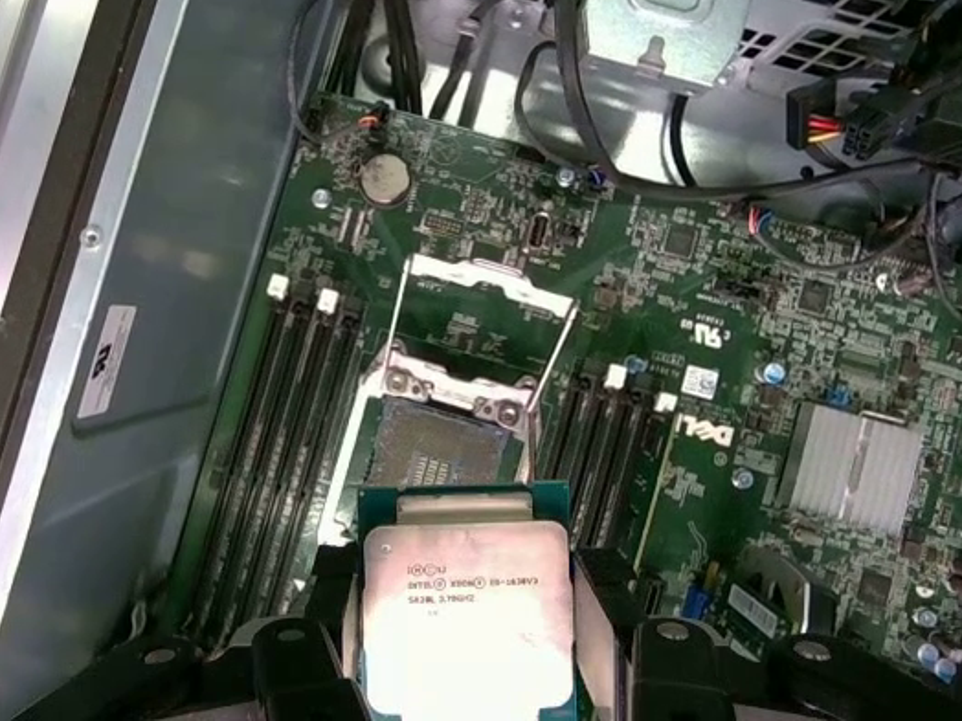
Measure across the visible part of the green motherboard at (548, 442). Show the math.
Physical size ≈ 29.9 cm
Endpoints: (236, 359), (956, 551)
Size in the image = √((956 - 236)² + (551 - 359)²) = 745 px
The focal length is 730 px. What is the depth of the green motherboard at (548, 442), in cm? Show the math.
Depth = focal length × physical size / size in the image = 730 × 29.9 / 745 = 29.3 cm
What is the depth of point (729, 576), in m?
0.265
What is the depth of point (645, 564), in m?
0.289
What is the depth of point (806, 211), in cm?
30.4
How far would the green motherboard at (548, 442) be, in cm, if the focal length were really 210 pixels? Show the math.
Depth = focal length × physical size / size in the image = 210 × 29.9 / 745 = 8.4 cm
